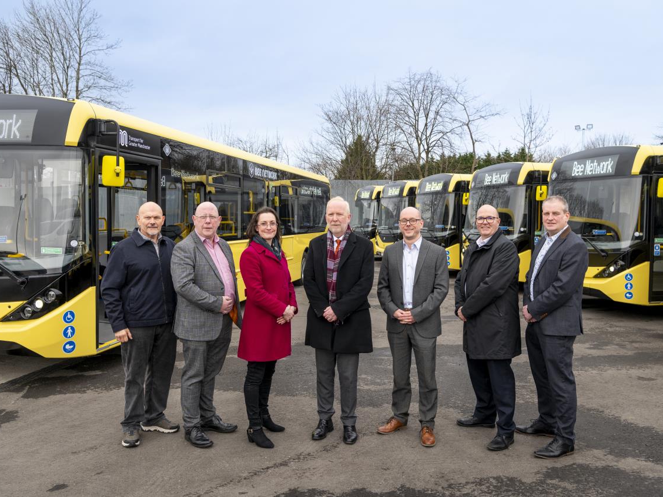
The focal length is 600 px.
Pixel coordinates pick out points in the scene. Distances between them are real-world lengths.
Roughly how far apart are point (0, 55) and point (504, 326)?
2705 centimetres

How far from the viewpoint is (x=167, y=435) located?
4.72m

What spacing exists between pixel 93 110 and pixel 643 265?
28.1 feet

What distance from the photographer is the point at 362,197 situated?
945 inches

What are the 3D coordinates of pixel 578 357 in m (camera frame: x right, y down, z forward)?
(3.04, 1.35, 7.35)

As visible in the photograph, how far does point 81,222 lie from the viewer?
598 cm

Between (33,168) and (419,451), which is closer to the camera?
(419,451)

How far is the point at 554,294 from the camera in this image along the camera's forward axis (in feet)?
13.9

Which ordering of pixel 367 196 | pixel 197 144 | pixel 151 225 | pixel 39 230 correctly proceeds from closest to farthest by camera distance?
1. pixel 151 225
2. pixel 39 230
3. pixel 197 144
4. pixel 367 196

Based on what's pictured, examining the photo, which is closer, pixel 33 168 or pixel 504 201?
pixel 33 168

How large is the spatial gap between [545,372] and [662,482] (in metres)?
1.08

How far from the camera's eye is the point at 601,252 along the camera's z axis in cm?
1011

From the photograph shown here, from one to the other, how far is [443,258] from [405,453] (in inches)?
58.0

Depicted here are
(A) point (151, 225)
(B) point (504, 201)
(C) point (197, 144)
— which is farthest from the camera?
(B) point (504, 201)

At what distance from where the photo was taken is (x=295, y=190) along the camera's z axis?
1390cm

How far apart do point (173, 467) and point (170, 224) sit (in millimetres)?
4524

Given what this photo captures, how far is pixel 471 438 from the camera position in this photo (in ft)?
15.2

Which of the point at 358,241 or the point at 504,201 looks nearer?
the point at 358,241

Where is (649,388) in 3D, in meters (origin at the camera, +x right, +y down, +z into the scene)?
(3.21, 1.41, 6.00)

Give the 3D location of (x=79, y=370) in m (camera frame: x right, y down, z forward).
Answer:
(-2.83, 1.37, 6.73)

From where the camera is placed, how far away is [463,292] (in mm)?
4778

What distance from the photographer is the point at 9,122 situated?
19.5 feet

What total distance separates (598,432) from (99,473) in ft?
12.3
